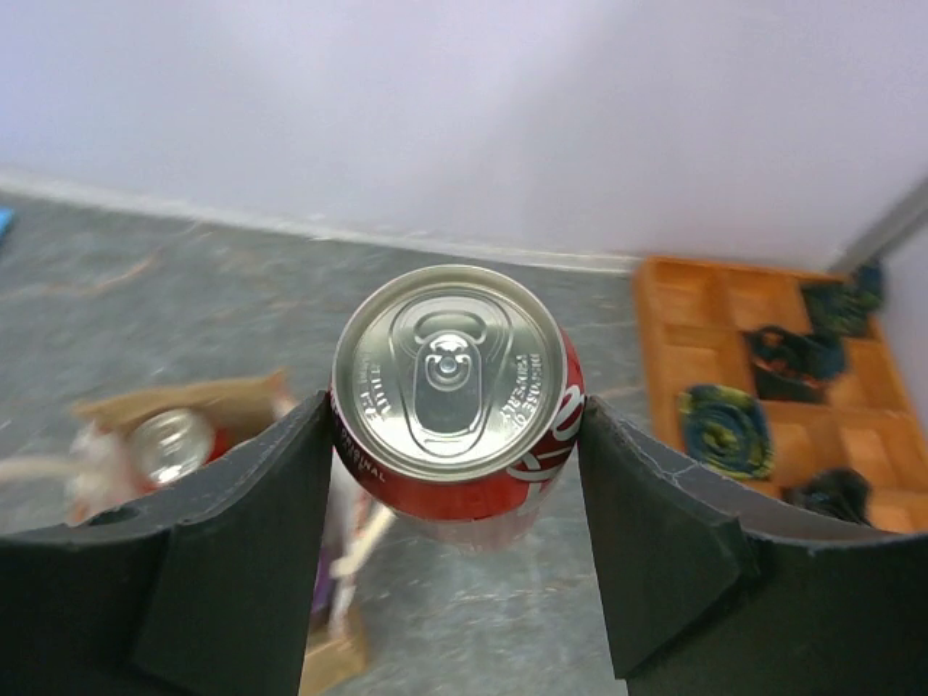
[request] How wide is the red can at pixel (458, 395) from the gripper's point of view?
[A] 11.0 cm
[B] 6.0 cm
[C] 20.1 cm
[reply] [B]
